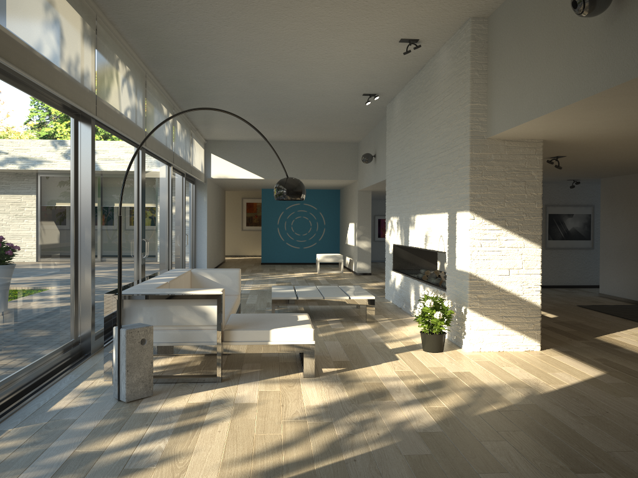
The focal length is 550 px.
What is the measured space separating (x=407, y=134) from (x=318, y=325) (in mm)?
2832

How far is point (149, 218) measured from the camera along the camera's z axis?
722cm

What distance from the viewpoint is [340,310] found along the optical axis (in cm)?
749

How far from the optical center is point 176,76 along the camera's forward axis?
7.10 metres

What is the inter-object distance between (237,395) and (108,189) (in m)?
2.74

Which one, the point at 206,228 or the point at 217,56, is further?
the point at 206,228

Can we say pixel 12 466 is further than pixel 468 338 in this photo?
No

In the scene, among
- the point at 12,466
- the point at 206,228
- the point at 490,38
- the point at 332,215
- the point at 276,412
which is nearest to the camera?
the point at 12,466

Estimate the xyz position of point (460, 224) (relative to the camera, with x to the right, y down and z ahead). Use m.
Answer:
(1.34, -0.07, 5.26)

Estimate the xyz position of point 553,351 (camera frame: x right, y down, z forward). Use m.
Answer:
(2.16, 1.10, 5.10)

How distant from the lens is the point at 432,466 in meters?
2.64

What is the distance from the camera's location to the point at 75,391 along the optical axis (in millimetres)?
3786

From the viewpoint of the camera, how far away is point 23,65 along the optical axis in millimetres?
3431

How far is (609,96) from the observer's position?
3396mm

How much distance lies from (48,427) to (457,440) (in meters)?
2.27

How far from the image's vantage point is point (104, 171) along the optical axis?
5323 mm

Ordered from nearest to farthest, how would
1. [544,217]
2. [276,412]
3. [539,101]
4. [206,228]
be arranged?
[276,412], [539,101], [544,217], [206,228]

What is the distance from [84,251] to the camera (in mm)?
4801

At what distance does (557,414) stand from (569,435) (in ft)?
1.16

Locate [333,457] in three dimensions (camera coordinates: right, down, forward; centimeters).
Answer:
(7, 112, 274)

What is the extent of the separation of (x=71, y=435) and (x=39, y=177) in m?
1.97

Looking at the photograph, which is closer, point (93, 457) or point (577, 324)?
point (93, 457)

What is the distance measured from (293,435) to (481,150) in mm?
3177
